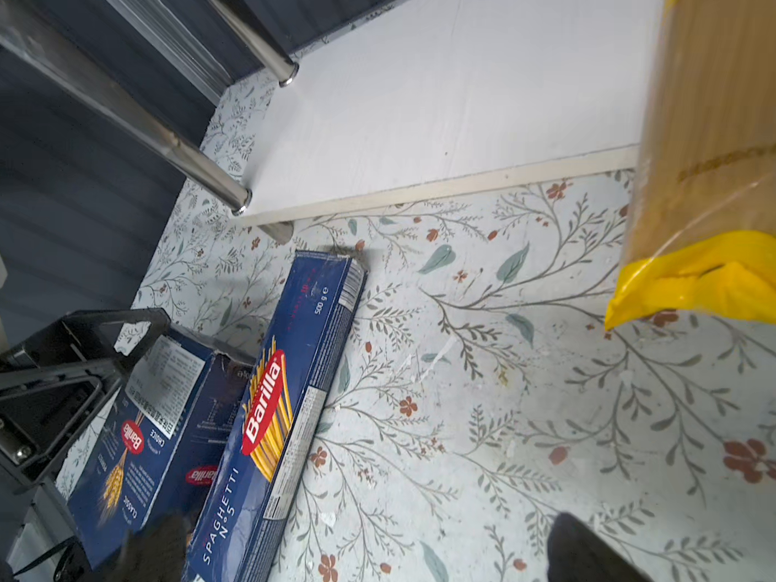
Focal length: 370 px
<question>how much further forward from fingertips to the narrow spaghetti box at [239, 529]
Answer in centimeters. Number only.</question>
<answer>12.2</answer>
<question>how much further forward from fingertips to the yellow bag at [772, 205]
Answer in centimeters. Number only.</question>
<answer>5.9</answer>
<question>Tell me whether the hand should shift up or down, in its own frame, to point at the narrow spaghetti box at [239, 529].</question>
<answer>down</answer>
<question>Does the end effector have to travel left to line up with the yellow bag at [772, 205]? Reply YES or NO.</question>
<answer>NO.</answer>
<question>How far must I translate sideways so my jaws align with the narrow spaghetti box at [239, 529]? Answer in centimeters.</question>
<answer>9.2 left</answer>
